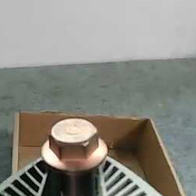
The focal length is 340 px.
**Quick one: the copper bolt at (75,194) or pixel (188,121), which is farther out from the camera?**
pixel (188,121)

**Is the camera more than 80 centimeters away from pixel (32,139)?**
no

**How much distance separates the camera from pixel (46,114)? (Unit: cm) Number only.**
36.5

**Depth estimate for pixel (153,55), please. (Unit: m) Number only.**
0.617

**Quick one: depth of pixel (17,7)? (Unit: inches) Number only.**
17.9

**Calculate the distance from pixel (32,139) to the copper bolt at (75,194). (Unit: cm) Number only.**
27.2

